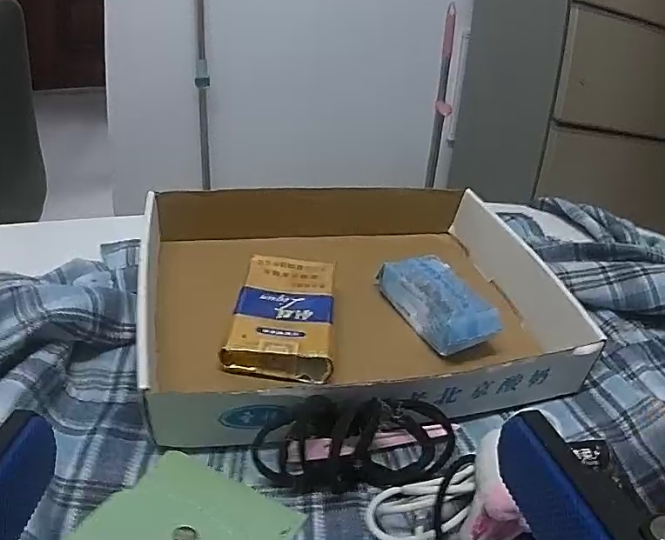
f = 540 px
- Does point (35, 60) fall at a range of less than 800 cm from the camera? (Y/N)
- Y.
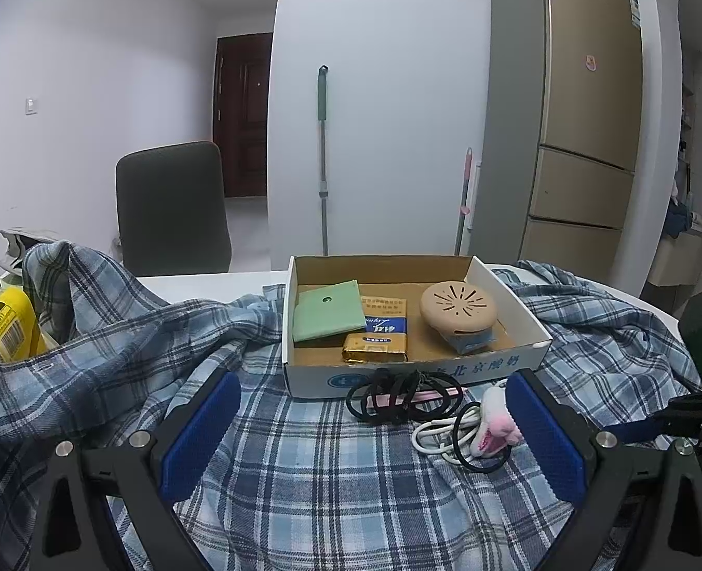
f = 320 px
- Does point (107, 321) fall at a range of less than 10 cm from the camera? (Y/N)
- N.
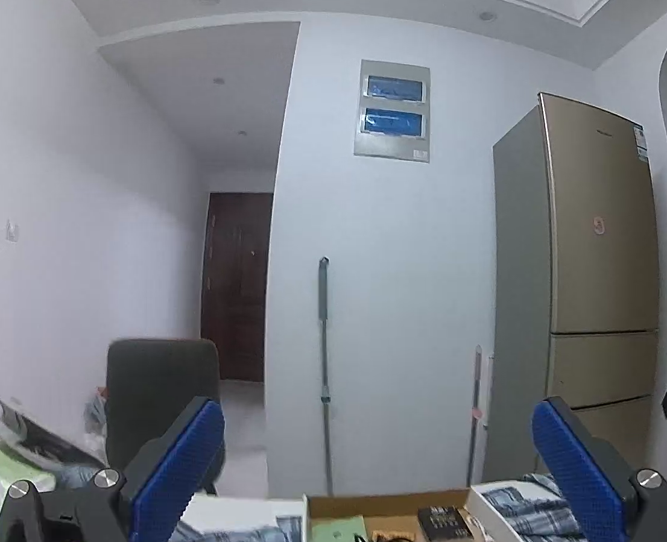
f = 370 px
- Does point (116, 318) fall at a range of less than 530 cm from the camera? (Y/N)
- Y.
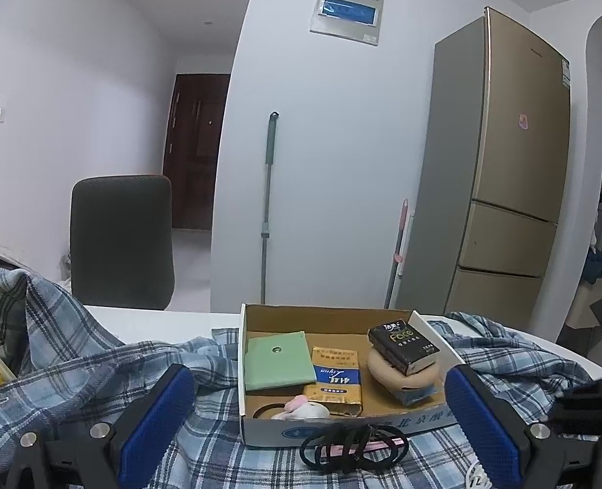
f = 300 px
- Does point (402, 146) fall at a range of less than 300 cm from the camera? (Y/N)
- Y.
